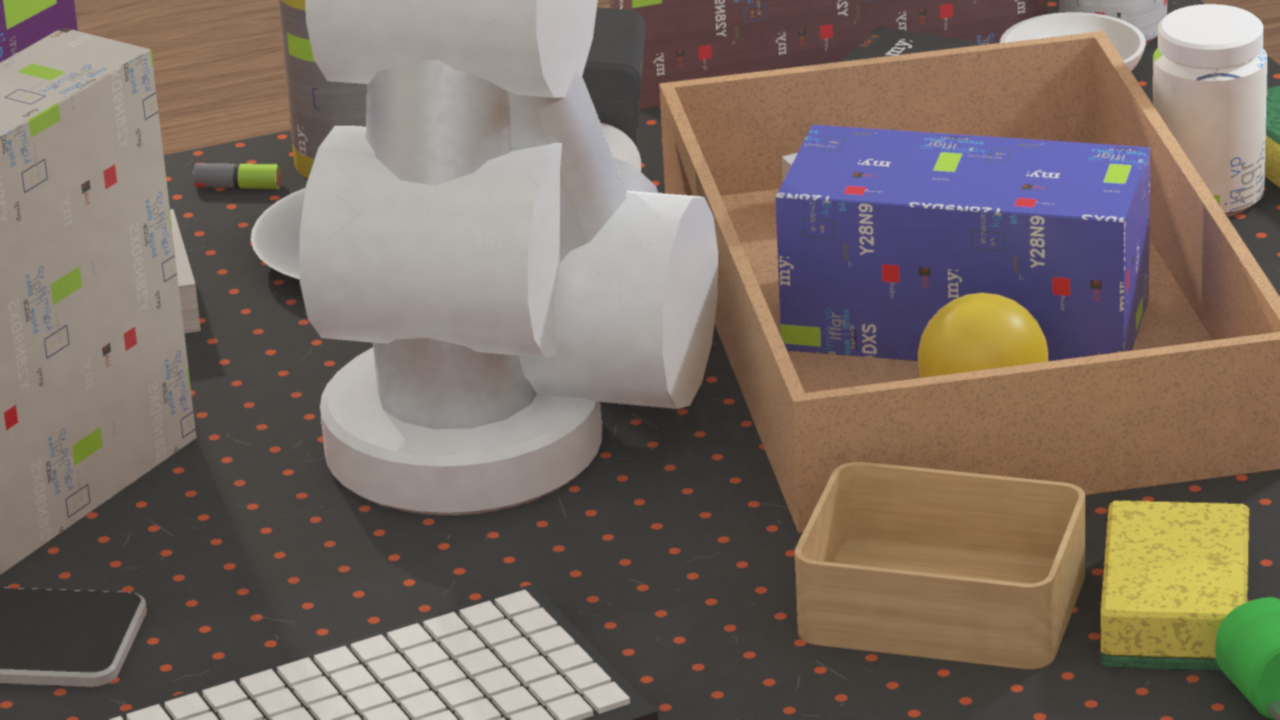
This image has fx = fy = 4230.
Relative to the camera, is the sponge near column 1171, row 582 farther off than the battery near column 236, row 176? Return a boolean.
False
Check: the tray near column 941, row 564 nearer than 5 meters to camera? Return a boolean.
True
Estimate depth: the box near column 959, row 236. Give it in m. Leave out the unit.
2.21
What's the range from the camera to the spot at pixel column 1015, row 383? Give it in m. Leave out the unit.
2.09
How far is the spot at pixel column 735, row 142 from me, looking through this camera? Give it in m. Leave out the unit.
2.42
